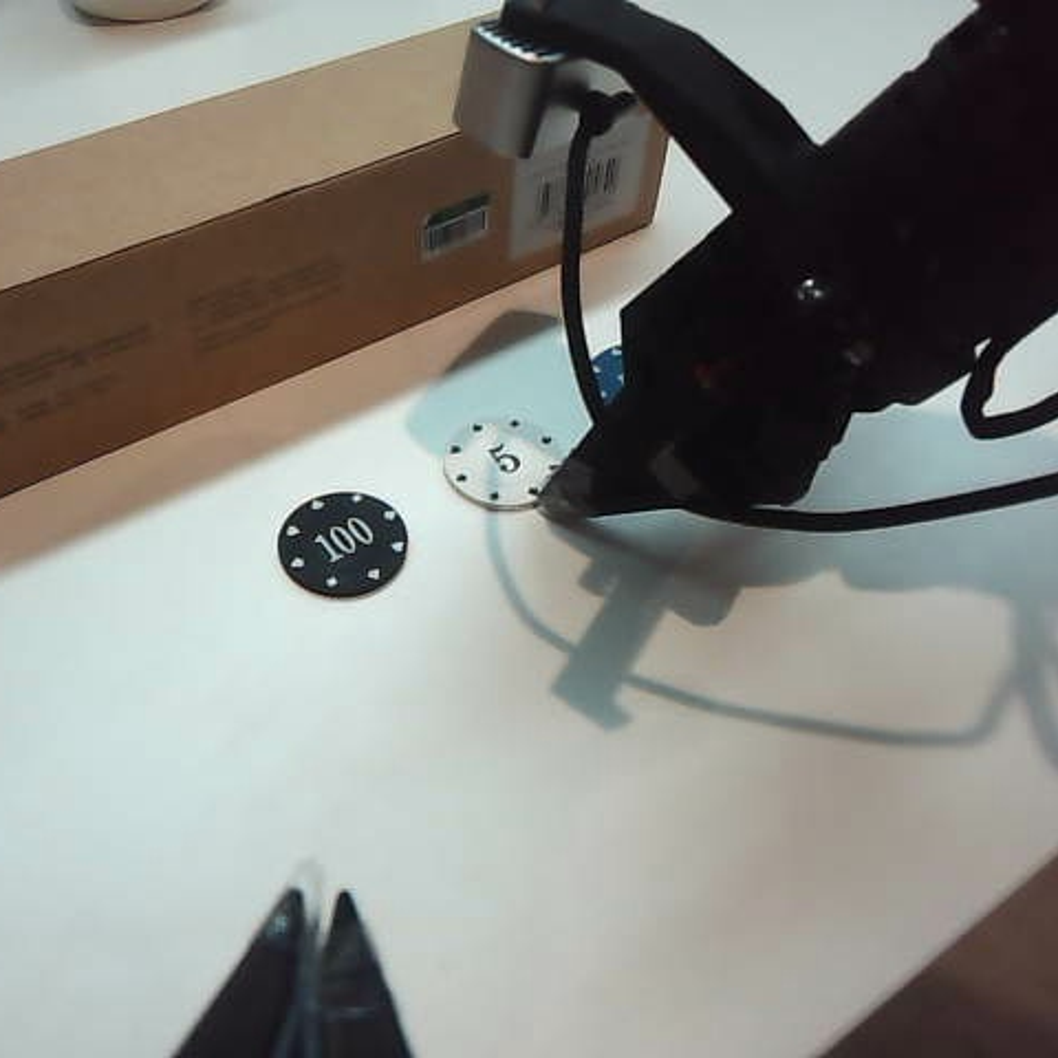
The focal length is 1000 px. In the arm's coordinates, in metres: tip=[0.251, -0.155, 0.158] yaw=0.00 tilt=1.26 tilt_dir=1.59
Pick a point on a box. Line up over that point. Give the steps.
Box: at (12, 318)
Spot straight below the gripper: below the image
Gap right in the image ≈ -0.104 m
Gap up in the image ≈ 0.189 m
Image right, in the arm's axes = (cos(yaw), sin(yaw)) = (cos(0.00), sin(0.00)) = (1.000, 0.000)
Image up, in the arm's axes = (-sin(yaw), cos(yaw)) = (0.000, 1.000)
Move = gap right × image right + gap up × image up = -0.104 × (1.000, 0.000) + 0.189 × (0.000, 1.000) = (-0.104, 0.189) m
Target = tip + move = (0.251, -0.155) + (-0.104, 0.189) = (0.147, 0.034) m
Length of the move = √((-0.104)² + 0.189²) = 0.216 m
Already lined up (within 0.02 m)? 0.216 ≥ 0.02, so no
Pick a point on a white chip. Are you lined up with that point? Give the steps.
White chip: at (503, 461)
Spot straight below the gripper: below the image
Gap right in the image ≈ 0.030 m
Gap up in the image ≈ 0.196 m
Image right, in the arm's axes = (cos(yaw), sin(yaw)) = (cos(0.00), sin(0.00)) = (1.000, 0.000)
Image up, in the arm's axes = (-sin(yaw), cos(yaw)) = (0.000, 1.000)
Move = gap right × image right + gap up × image up = 0.030 × (1.000, 0.000) + 0.196 × (0.000, 1.000) = (0.030, 0.196) m
Target = tip + move = (0.251, -0.155) + (0.030, 0.196) = (0.281, 0.041) m
Length of the move = √(0.030² + 0.196²) = 0.198 m
Lined up (within 0.02 m)? 0.198 ≥ 0.02, so no
